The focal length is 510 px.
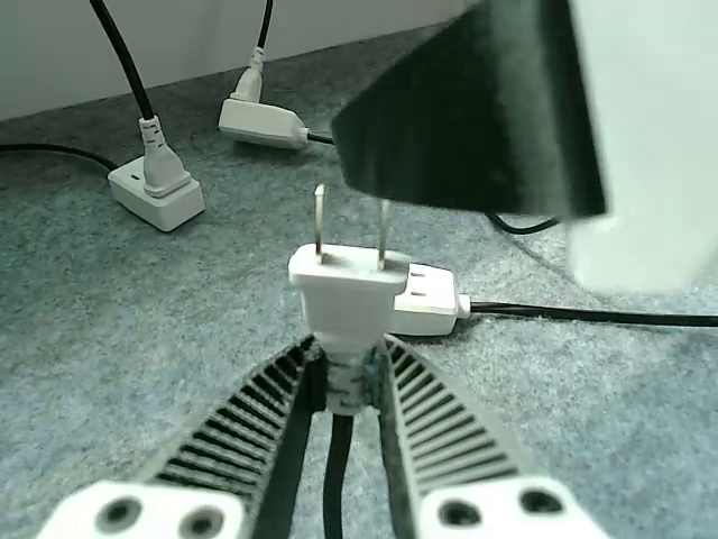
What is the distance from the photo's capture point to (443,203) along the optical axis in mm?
62

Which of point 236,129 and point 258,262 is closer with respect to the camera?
point 258,262

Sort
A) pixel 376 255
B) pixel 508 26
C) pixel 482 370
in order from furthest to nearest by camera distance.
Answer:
pixel 482 370, pixel 376 255, pixel 508 26

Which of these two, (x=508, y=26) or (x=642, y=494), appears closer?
(x=508, y=26)

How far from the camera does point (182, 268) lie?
0.262 metres

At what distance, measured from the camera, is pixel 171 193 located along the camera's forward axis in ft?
0.892

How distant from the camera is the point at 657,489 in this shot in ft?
0.618

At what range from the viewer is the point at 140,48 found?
1.249ft

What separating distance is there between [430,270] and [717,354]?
136mm

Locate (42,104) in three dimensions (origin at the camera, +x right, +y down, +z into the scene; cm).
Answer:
(-22.9, -11.8, 36.6)

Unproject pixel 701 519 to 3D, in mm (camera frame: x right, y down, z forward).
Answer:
(123, 90, 180)

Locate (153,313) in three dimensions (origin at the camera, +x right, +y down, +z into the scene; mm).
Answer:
(-98, 21, 241)

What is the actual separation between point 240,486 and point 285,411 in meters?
0.020

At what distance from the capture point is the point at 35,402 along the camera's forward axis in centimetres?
20.7

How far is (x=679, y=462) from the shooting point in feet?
0.642

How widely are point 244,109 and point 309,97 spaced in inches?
3.50

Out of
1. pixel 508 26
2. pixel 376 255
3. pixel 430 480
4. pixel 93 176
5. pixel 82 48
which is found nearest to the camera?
pixel 508 26

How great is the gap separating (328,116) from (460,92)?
33.4 cm

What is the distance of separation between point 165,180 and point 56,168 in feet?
0.338

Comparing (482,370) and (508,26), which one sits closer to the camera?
(508,26)

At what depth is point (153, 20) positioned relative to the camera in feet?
1.226

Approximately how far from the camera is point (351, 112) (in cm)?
7.7
